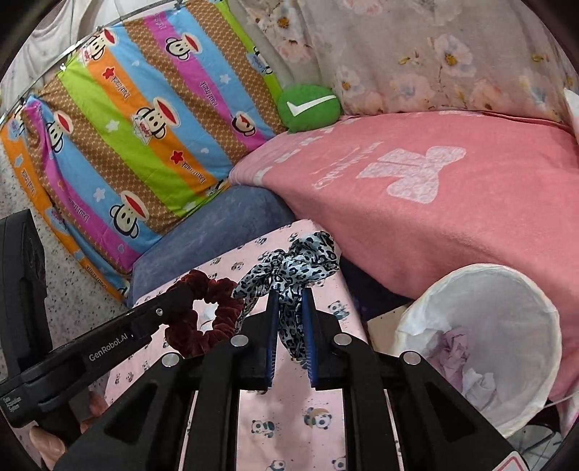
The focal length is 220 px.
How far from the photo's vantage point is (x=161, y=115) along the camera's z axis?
0.77m

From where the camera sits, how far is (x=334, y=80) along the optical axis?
3.048 ft

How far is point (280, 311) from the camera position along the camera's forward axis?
0.12 metres

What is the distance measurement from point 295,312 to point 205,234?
0.76m

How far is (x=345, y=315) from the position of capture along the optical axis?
0.31 meters

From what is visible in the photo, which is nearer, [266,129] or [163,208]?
[163,208]

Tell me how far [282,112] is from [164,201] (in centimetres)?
80.0

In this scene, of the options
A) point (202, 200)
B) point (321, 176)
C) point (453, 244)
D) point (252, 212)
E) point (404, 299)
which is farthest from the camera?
point (202, 200)

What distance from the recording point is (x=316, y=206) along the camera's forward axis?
0.59 metres

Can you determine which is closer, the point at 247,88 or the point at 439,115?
the point at 439,115

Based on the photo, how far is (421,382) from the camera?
54 mm

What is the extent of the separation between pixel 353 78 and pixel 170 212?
110.3 centimetres

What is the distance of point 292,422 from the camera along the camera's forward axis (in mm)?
211

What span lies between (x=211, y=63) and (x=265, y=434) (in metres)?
1.35

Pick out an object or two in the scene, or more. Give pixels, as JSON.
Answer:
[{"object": "white-lined bin", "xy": [507, 326]}]

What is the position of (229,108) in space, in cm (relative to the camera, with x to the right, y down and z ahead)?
(-31.1, -68.9, 95.9)

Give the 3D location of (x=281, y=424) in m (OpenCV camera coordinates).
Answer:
(-0.012, 0.226, 0.215)

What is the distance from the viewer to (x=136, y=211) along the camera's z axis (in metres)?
0.86
